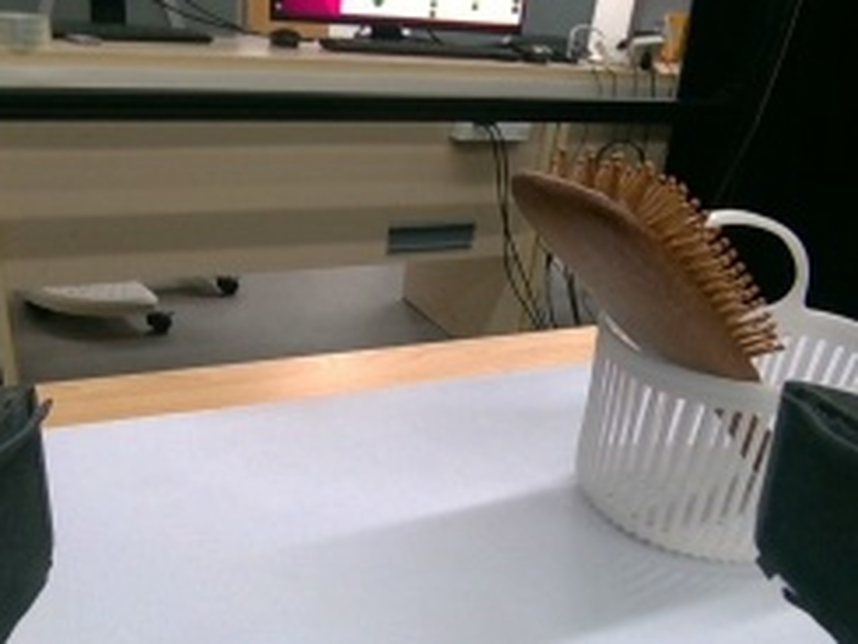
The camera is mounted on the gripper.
how wide is the brown hairbrush, more than 5 in? Yes or no?
No
Quick question, how long is the brown hairbrush? (Unit: inches)
4.5 in
Let me know the depth of the white basket. (Unit: inches)
12.7 in
